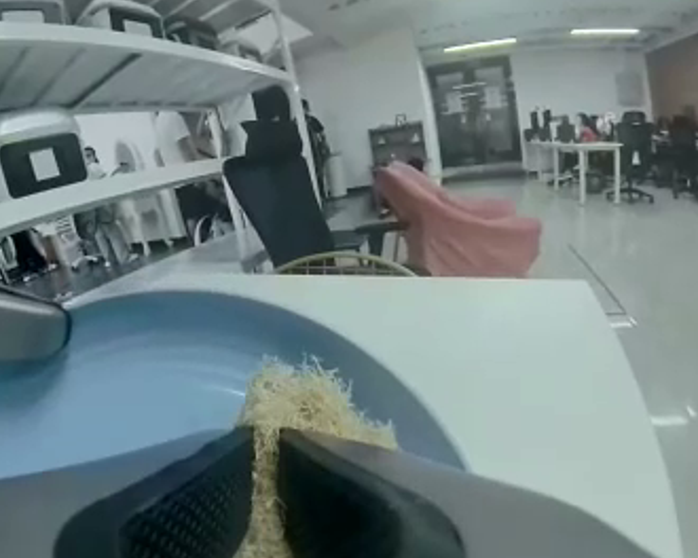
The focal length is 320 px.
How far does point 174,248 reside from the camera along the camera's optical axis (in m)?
3.66

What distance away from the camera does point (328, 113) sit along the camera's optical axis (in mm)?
4854

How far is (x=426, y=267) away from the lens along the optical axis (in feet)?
4.84

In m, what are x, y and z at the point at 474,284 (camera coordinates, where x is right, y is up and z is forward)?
(0.166, -0.007, 0.425)

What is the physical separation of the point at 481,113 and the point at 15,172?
623.7cm

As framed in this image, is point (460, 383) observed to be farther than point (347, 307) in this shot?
No

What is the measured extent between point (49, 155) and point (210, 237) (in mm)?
1553

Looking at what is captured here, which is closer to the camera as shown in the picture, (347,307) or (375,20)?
(347,307)

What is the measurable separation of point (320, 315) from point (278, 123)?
1.03m

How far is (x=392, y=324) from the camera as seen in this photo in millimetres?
370

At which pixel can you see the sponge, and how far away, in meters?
[307,402], 0.117 meters

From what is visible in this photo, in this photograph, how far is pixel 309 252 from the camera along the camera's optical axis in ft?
4.18

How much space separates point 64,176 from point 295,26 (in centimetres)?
381.9

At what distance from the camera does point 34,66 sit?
52.6cm

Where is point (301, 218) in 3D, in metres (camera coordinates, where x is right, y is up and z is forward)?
(-0.186, 0.243, 1.266)

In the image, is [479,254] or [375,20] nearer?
[479,254]

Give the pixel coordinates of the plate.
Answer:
[89, 364]

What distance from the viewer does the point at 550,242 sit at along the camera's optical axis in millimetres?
2772

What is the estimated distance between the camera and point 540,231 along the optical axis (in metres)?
1.30
